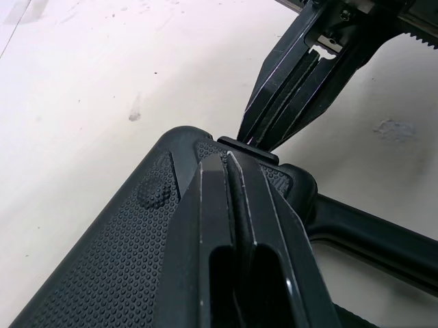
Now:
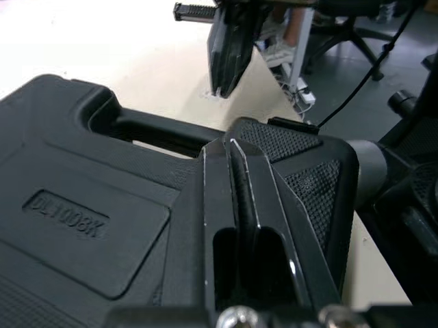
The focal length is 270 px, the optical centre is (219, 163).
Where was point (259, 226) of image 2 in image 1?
on the gripper
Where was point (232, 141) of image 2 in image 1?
on the gripper
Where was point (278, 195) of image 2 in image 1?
on the gripper
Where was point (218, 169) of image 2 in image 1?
on the gripper
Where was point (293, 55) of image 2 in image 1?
out of view
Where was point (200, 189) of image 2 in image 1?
on the gripper
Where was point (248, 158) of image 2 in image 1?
on the gripper
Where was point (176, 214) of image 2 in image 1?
on the gripper
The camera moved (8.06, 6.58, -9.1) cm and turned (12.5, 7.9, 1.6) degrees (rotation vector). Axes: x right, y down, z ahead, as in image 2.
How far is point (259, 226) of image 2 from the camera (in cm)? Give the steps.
Same point in image 1: it moves with the camera, so can't triangulate
Depth by eye ≈ 5.9 cm
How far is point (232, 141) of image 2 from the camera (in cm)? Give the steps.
Same point in image 1: it moves with the camera, so can't triangulate
Depth by eye ≈ 9.8 cm
